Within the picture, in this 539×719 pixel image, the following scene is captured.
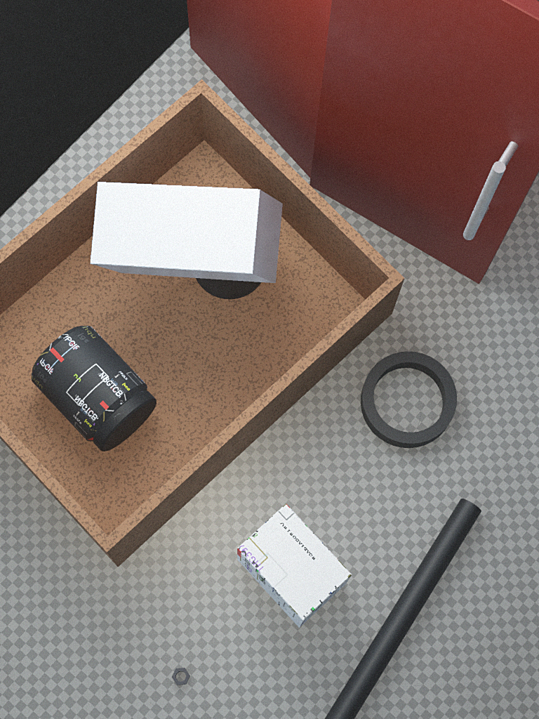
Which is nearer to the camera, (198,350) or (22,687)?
(22,687)

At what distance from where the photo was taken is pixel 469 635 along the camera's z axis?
140.5 centimetres

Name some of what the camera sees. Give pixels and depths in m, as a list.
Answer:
- box (187, 232): 1.307 m
- jar (92, 387): 1.378 m

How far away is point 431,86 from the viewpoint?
3.860ft

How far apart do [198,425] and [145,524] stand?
15.2 cm

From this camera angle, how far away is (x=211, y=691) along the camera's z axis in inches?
54.57

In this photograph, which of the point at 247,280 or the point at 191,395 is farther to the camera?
the point at 191,395

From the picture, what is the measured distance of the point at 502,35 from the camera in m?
1.045

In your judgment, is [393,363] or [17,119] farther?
[17,119]

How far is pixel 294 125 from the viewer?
1.459 meters

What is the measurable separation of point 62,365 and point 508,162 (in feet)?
1.598

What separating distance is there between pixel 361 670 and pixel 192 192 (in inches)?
19.78

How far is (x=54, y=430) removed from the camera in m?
1.451

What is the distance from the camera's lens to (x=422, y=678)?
4.571ft

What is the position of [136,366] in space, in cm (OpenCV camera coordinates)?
(-14.3, 0.7, 147.1)

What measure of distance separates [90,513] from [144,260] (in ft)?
0.940

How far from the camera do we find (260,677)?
1.391 meters

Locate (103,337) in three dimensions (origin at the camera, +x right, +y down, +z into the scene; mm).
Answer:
(-179, -24, 1479)
